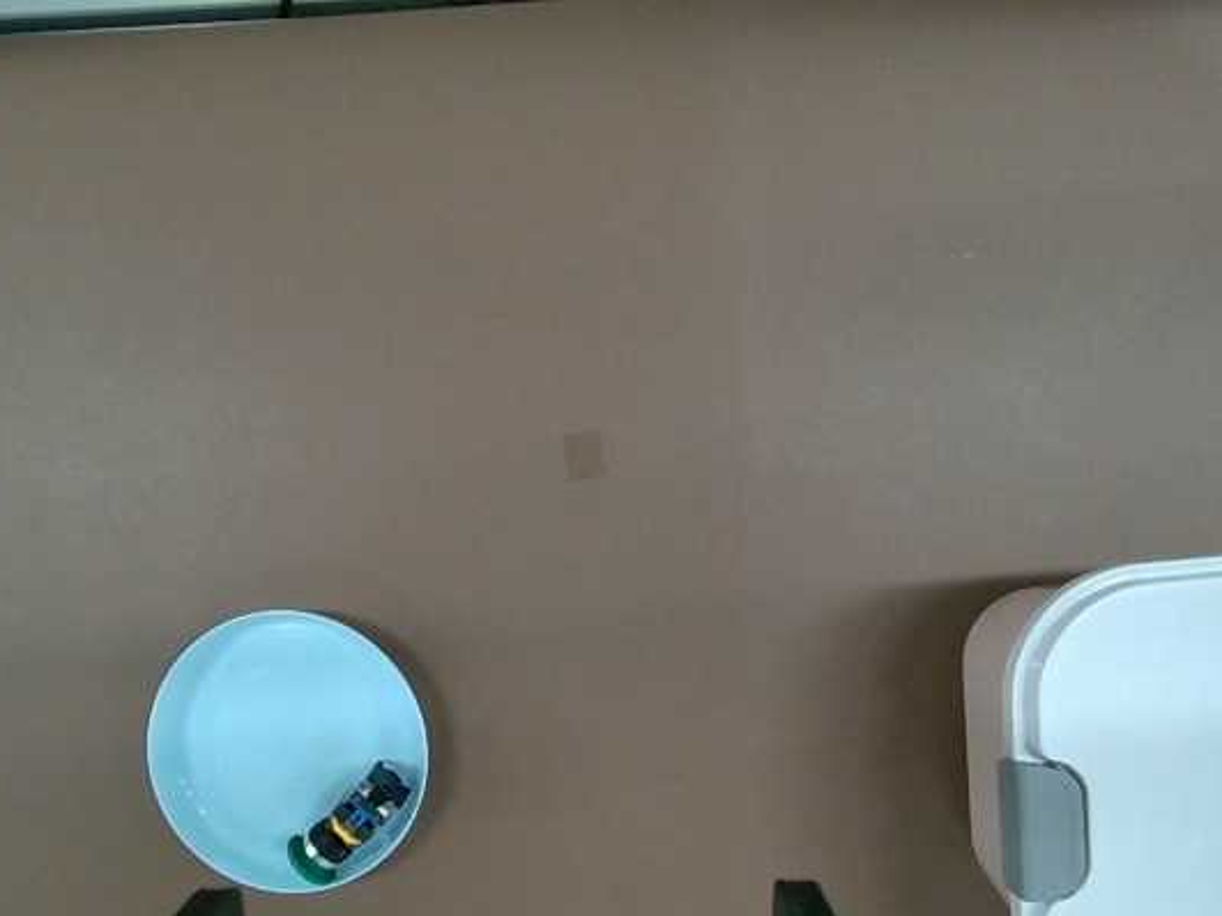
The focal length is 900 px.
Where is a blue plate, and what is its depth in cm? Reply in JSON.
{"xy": [275, 714], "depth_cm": 58.6}
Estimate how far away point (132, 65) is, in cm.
57.3
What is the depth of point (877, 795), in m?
0.567
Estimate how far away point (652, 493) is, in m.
0.567
